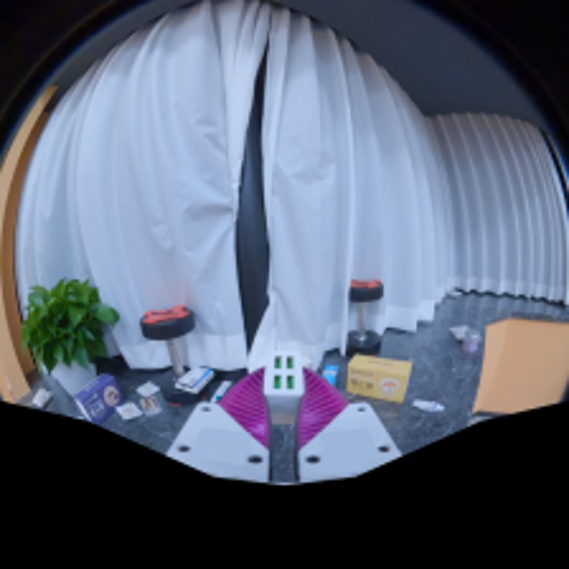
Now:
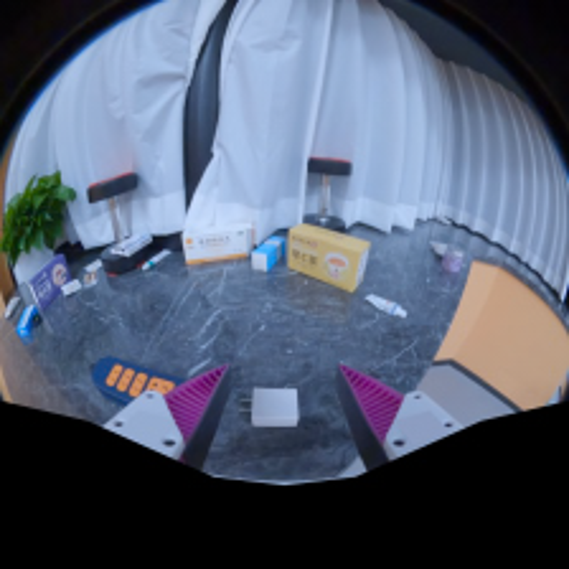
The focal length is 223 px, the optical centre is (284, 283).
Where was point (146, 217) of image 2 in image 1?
[203, 350]
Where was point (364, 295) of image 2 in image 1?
[411, 402]
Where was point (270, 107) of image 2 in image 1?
[319, 251]
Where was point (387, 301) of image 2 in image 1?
[428, 401]
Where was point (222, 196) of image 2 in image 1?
[280, 335]
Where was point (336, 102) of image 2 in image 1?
[362, 223]
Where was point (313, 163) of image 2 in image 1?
[354, 293]
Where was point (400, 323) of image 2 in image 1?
[440, 415]
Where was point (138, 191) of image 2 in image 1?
[195, 329]
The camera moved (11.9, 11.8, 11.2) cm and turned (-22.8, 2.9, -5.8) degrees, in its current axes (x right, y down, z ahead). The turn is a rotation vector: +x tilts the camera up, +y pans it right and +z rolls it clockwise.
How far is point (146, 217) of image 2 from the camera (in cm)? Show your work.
Same point in image 1: (203, 350)
Lens distortion: too large to triangulate
Depth by eye ≈ 54.4 cm
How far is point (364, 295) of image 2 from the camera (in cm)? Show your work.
Same point in image 1: (411, 402)
Lens distortion: too large to triangulate
Depth by eye ≈ 45.5 cm
